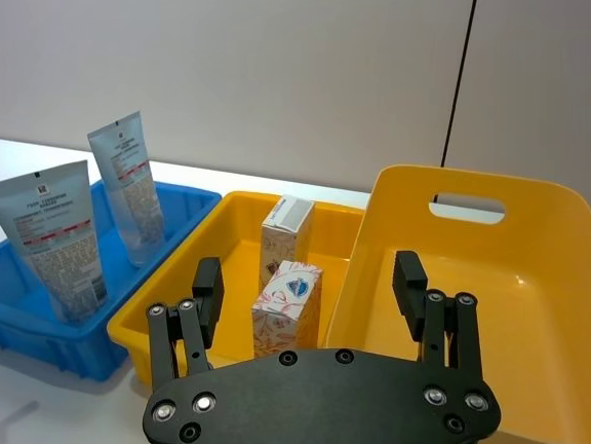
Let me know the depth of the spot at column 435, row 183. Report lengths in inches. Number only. 17.2
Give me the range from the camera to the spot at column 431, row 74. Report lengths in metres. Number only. 0.495
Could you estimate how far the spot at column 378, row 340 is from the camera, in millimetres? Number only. 390
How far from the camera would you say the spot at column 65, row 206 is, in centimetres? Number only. 32.1
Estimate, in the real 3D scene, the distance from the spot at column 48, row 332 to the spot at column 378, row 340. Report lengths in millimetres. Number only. 290
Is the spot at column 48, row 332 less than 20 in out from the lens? Yes
